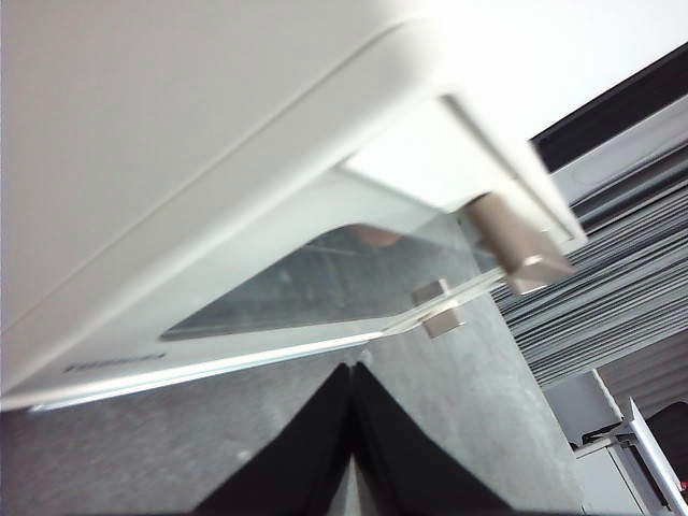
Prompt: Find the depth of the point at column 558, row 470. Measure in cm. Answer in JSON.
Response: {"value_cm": 76.9}

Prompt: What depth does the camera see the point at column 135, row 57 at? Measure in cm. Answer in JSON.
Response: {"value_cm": 11.7}

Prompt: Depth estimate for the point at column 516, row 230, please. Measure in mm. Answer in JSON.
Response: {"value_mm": 156}

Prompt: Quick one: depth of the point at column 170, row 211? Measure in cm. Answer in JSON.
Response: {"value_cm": 11.1}

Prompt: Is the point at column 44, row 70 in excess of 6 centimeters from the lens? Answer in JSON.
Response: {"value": true}

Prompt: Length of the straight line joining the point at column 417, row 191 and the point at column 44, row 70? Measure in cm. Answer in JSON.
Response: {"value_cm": 10.8}

